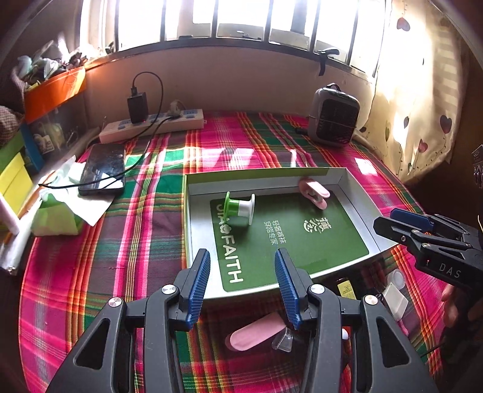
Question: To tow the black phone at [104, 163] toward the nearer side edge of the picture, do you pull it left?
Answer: yes

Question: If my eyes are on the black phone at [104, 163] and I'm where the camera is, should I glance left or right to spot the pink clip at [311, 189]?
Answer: right

